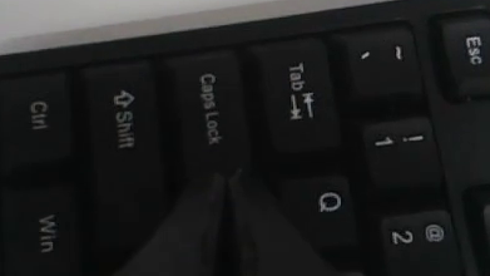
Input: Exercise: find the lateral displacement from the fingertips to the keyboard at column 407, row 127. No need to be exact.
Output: 39 millimeters to the right.
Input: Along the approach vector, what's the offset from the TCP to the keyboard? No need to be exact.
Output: 17 millimeters.
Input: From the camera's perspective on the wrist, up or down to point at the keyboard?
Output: Up.
